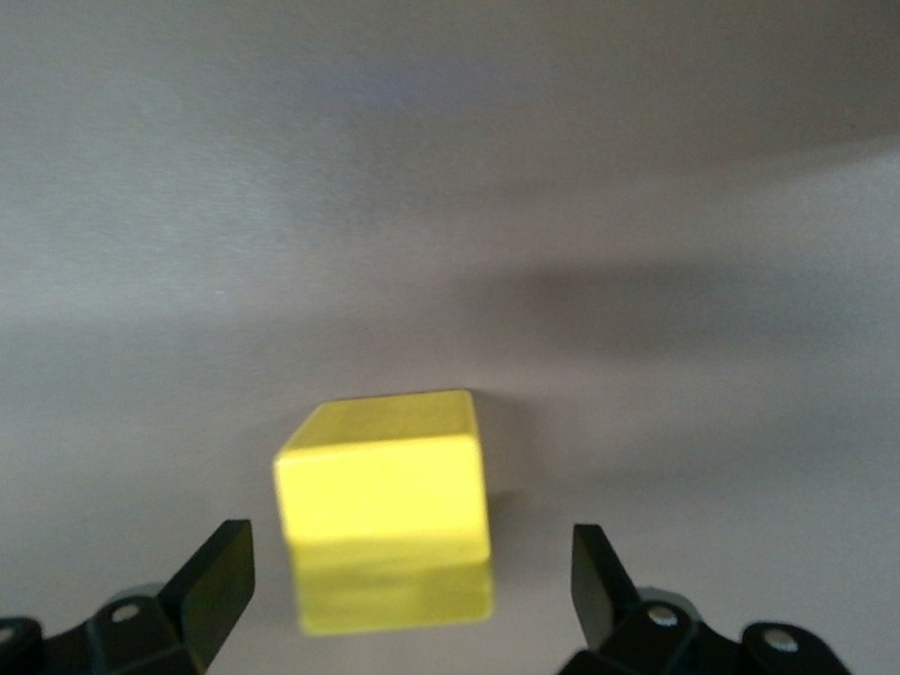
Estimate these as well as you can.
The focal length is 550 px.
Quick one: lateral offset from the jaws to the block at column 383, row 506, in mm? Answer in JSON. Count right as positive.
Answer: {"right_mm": -6}
